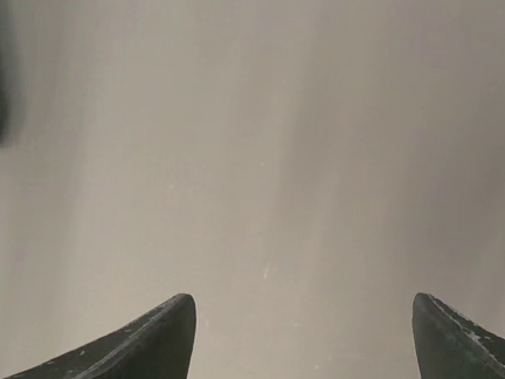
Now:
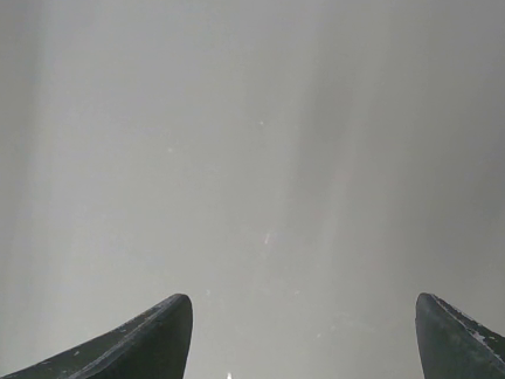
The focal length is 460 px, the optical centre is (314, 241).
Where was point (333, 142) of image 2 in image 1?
[333, 185]
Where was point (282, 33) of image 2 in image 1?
[284, 82]
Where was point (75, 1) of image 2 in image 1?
[78, 41]
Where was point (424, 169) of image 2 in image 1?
[420, 213]
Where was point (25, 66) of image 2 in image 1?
[24, 100]
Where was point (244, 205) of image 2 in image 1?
[246, 242]
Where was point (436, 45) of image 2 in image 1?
[430, 100]
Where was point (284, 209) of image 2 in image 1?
[285, 247]
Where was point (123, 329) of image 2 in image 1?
on the gripper
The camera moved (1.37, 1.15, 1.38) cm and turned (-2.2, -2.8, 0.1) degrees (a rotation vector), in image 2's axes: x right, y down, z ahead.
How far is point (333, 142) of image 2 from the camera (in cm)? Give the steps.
Same point in image 1: (333, 185)
Lens distortion: small
Corrected for the turn = (333, 185) rotated by (2.2, 2.8, -0.1) degrees = (356, 167)
Parallax in y = 167 - 142 = 25 px
Pixels from centre = 167 - 241 = -74 px
Depth = (focal length * move down - pixels from centre * move ahead) / parallax = (460 * 1.15 - (-74) * 1.38) / 25 = (529 - (-102.12)) / 25 = 631.12 / 25 = 25.2 cm
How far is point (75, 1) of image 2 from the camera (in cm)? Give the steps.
Same point in image 1: (78, 41)
Lens distortion: small
Corrected for the turn = (78, 41) rotated by (2.2, 2.8, -0.1) degrees = (102, 25)
Parallax in x = 102 - 75 = 27 px
Pixels from centre = 102 - 314 = -212 px
Depth = (focal length * move right - pixels from centre * move ahead) / parallax = (460 * 1.37 - (-212) * 1.38) / 27 = (630.2 - (-292.56)) / 27 = 922.76 / 27 = 34.2 cm
